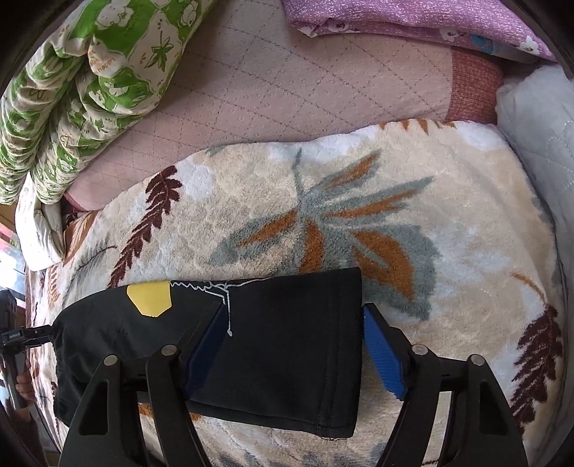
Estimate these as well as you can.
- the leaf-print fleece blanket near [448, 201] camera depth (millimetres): 129
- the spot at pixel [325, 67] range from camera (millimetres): 132
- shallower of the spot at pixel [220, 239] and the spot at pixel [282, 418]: spot at pixel [282, 418]
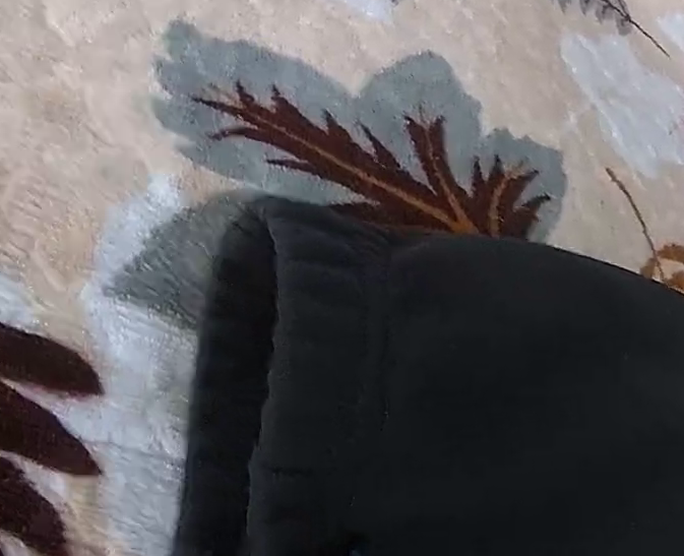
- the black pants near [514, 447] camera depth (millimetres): 141
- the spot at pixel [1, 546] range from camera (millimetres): 97
